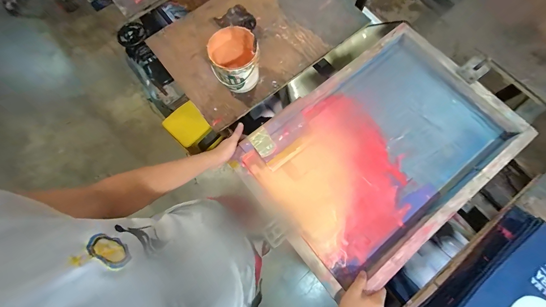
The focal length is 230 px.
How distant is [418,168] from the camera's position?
616 millimetres

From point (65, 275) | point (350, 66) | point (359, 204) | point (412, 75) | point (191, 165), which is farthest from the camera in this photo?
point (412, 75)

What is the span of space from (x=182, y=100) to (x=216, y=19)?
29.0 cm

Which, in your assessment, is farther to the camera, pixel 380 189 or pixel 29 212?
pixel 380 189

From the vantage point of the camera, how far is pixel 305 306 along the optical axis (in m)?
1.311

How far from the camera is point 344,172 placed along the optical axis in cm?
58.4

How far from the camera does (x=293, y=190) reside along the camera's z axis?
598 mm

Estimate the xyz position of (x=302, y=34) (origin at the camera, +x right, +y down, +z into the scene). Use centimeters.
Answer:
(9.4, -38.0, 74.0)

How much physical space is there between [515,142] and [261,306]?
115.1 centimetres

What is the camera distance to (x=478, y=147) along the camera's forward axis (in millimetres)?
635

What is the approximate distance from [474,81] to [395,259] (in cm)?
53.1

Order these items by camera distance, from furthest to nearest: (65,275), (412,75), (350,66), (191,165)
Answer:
(412,75)
(350,66)
(191,165)
(65,275)

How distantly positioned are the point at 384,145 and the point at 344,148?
0.115 meters

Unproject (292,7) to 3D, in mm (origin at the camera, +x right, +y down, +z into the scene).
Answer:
(67, -504, 804)

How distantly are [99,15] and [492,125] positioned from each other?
2.601m

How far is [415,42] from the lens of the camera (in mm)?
703

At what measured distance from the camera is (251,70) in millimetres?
595

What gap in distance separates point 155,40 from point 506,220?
1079 mm

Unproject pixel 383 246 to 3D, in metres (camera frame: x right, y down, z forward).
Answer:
(0.262, 0.221, 0.551)

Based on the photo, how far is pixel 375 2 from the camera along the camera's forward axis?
6.687 ft

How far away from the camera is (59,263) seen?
18.7 centimetres

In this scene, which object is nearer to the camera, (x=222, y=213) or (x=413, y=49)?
(x=222, y=213)
